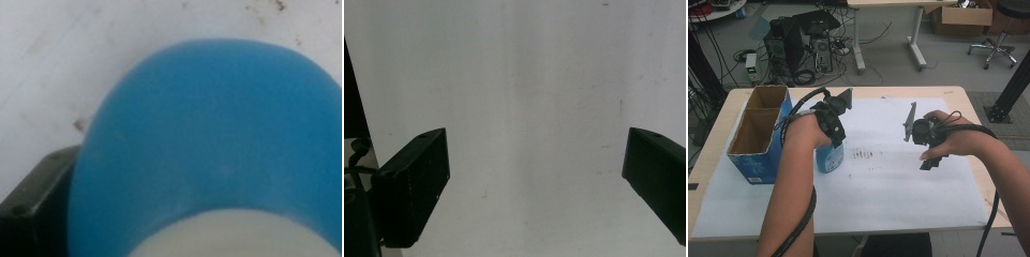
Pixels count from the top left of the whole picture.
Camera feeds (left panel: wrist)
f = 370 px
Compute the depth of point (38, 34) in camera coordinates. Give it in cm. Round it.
about 21 centimetres
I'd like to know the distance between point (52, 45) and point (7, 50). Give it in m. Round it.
about 0.03 metres
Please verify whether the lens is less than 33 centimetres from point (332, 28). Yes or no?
yes
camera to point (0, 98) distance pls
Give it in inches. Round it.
about 9 inches
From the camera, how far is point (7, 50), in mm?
about 214 millimetres
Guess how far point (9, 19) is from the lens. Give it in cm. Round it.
about 21 centimetres
